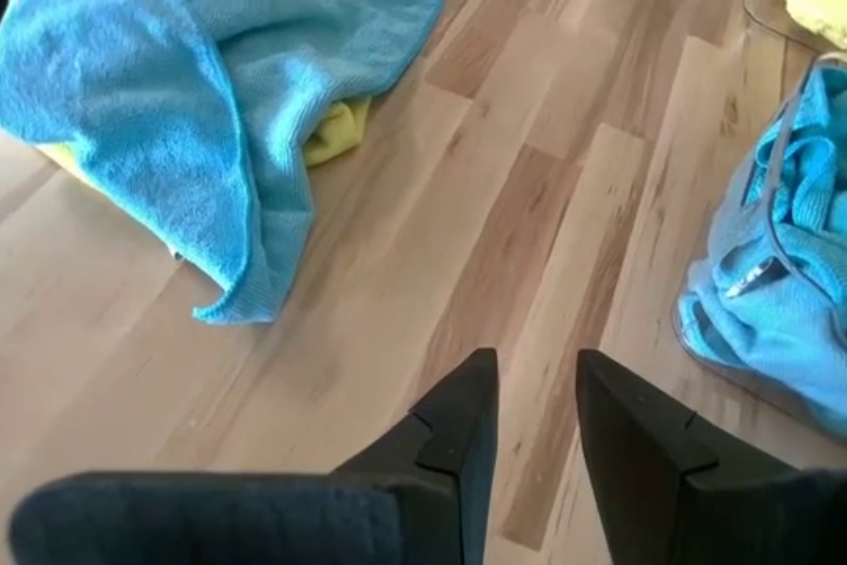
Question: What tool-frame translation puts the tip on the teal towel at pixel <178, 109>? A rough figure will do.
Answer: Move the gripper 18 centimeters to the left, 5 centimeters up and 18 centimeters forward.

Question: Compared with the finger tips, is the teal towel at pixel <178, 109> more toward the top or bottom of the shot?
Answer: The teal towel at pixel <178, 109> is nearer the top of the shot than the finger tips.

